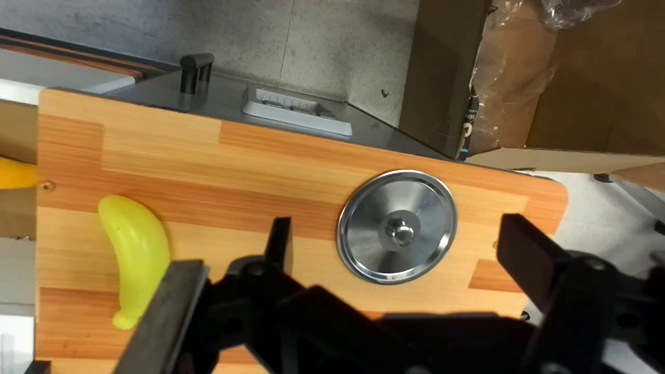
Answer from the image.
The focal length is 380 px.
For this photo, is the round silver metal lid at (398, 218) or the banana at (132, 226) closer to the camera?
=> the banana
